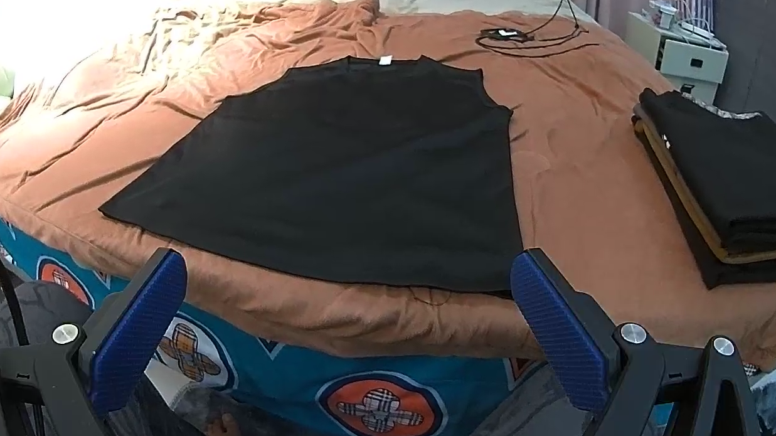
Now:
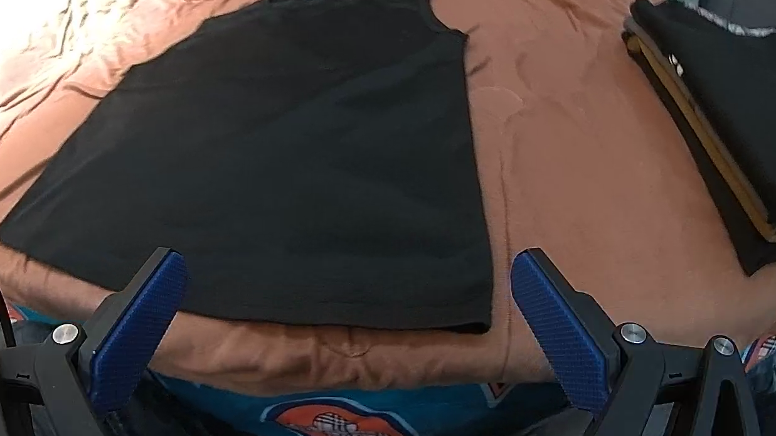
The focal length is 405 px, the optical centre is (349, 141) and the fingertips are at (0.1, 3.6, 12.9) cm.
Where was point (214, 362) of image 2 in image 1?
[322, 317]
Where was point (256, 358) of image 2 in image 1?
[359, 312]
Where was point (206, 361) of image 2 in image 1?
[315, 317]
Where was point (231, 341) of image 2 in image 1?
[342, 299]
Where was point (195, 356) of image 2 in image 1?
[306, 312]
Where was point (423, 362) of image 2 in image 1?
[477, 319]
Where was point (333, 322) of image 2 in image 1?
[418, 285]
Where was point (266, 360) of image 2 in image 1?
[367, 314]
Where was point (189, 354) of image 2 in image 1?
[301, 311]
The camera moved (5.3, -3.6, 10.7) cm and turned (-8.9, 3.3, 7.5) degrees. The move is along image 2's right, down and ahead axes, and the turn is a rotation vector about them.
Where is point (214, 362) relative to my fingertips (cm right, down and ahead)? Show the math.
Match in image 1: (322, 317)
Lens distortion: too large to triangulate
Estimated depth ≈ 19.8 cm
Right of the camera ≈ -7.8 cm
Down from the camera ≈ 12.7 cm
Offset = (right, down, depth) − fingertips = (-7.8, 12.7, 19.8) − (0.1, 3.6, 12.9) = (-7.9, 9.1, 6.9) cm
If I closed now, would that point be between the fingertips? no
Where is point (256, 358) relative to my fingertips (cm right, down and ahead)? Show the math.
Match in image 1: (359, 312)
Lens distortion: too large to triangulate
Estimated depth ≈ 19.6 cm
Right of the camera ≈ -5.1 cm
Down from the camera ≈ 12.0 cm
Offset = (right, down, depth) − fingertips = (-5.1, 12.0, 19.6) − (0.1, 3.6, 12.9) = (-5.2, 8.4, 6.7) cm
If I closed now, would that point be between the fingertips? no
